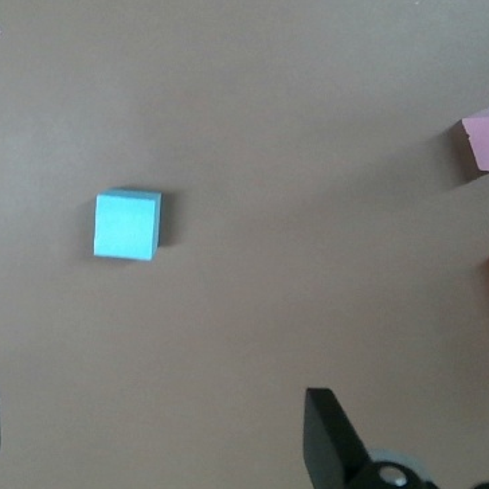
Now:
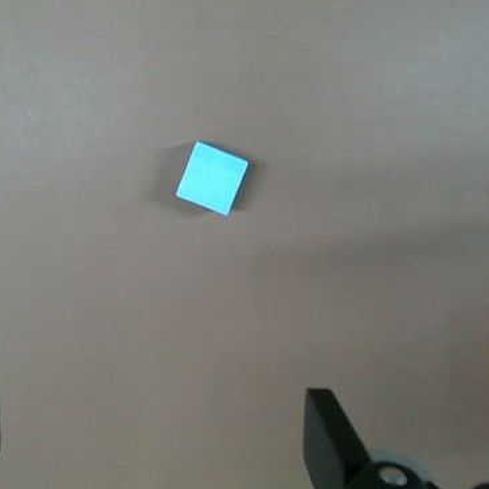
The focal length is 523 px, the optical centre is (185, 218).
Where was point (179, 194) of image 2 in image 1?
[96, 252]
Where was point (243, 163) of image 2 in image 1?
[151, 202]
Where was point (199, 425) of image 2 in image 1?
[202, 469]
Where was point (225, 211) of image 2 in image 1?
[147, 256]
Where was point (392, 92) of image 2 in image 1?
[290, 80]
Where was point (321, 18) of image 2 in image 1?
[193, 28]
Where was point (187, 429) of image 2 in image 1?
[191, 476]
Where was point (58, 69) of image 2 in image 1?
out of view
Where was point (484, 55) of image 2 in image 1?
[374, 14]
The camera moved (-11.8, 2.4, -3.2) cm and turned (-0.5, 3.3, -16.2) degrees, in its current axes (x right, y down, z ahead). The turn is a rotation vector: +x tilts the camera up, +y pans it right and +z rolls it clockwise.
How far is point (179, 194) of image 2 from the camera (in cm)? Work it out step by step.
Same point in image 1: (96, 252)
Lens distortion: small
With the camera's turn undone = (96, 252) rotated by (0.5, -3.3, 16.2) degrees = (60, 217)
Disparity in x = 60 - 179 = -119 px
Pixels from centre = 60 - 185 = -125 px
Depth = (focal length · move right - pixels from centre · move ahead) / disparity = (523 · (-11.8) - (-125) · (-3.2)) / (-119) = (-6171.4 - 400) / (-119) = -6571.4 / (-119) = 55.2 cm
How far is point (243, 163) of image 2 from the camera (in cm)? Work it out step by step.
Same point in image 1: (151, 202)
Lens distortion: small
With the camera's turn undone = (151, 202) rotated by (0.5, -3.3, 16.2) degrees = (127, 184)
Disparity in x = 127 - 243 = -116 px
Pixels from centre = 127 - 185 = -58 px
Depth = (focal length · move right - pixels from centre · move ahead) / disparity = (523 · (-11.8) - (-58) · (-3.2)) / (-116) = (-6171.4 - 185.6) / (-116) = -6357 / (-116) = 54.8 cm
